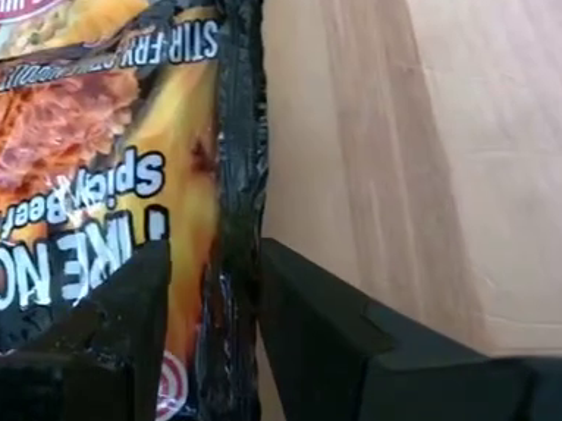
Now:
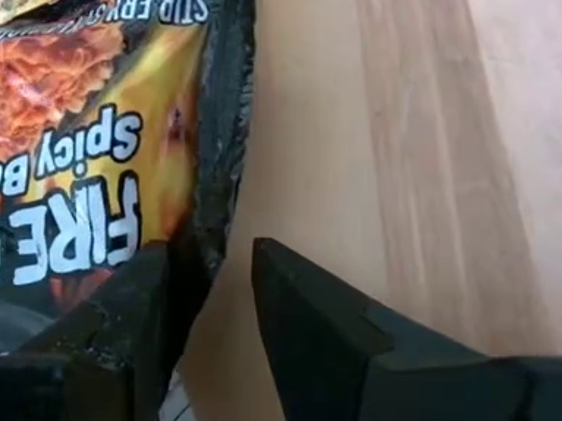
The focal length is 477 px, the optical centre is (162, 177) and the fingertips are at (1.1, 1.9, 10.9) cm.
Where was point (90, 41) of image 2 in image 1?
[110, 88]
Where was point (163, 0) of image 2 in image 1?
[172, 43]
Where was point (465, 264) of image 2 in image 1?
[414, 236]
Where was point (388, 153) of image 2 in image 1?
[353, 147]
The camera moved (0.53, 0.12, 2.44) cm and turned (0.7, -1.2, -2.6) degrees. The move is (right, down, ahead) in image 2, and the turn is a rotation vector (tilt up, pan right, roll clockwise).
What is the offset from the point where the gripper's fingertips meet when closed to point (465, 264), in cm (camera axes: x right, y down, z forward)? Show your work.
Match in image 1: (414, 236)
Lens distortion: small
Without the rotation = (414, 236) rotated by (-0.7, 1.2, 2.6) degrees = (424, 254)
Parallax in x = 424 - 465 = -41 px
Pixels from centre = 424 - 162 = 262 px
Depth = (focal length × move right - pixels from centre × move ahead) / parallax = (477 × 0.53 - 262 × 2.44) / (-41) = (252.81 - 639.28) / (-41) = -386.47 / (-41) = 9.4 cm
Right of the camera = (x - centre x) × depth / focal length = (465 - 162) × 9.4 / 477 = 6.0 cm
Down from the camera = (y - centre y) × depth / focal length = (264 - 177) × 9.4 / 477 = 1.7 cm
From the fingertips = (right, down, depth) - fingertips = (6.0, 1.7, 9.4) - (1.1, 1.9, 10.9) = (4.9, -0.2, -1.5) cm
Between the fingers? no
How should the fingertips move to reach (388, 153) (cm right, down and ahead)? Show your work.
Match in image 1: (353, 147)
Lens distortion: small
Without the rotation = (353, 147) rotated by (-0.7, 1.2, 2.6) degrees = (366, 162)
Parallax in x = 366 - 388 = -22 px
Pixels from centre = 366 - 162 = 204 px
Depth = (focal length × move right - pixels from centre × move ahead) / parallax = (477 × 0.53 - 204 × 2.44) / (-22) = (252.81 - 497.76) / (-22) = -244.95 / (-22) = 11.1 cm
Right of the camera = (x - centre x) × depth / focal length = (388 - 162) × 11.1 / 477 = 5.3 cm
Down from the camera = (y - centre y) × depth / focal length = (153 - 177) × 11.1 / 477 = -0.6 cm
From the fingertips = (right, down, depth) - fingertips = (5.3, -0.6, 11.1) - (1.1, 1.9, 10.9) = (4.2, -2.5, 0.2) cm
Between the fingers? no
